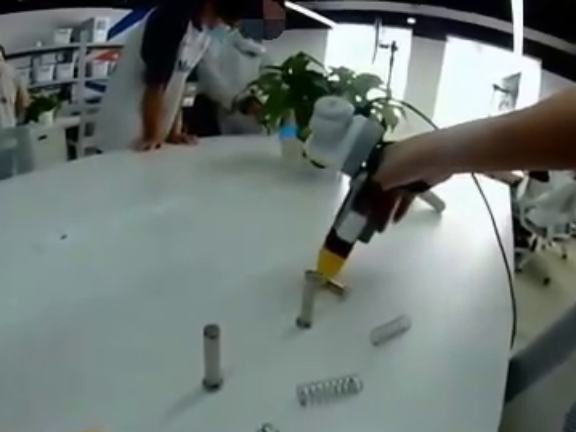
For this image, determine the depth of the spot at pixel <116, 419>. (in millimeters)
That's 185mm.
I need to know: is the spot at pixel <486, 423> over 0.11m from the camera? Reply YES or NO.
YES.
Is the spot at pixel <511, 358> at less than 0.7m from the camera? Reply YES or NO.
YES.
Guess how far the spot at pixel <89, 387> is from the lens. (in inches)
Looks like 8in.
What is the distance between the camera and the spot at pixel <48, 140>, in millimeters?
The depth is 1999mm.
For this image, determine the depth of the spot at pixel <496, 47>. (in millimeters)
Approximately 3677mm.
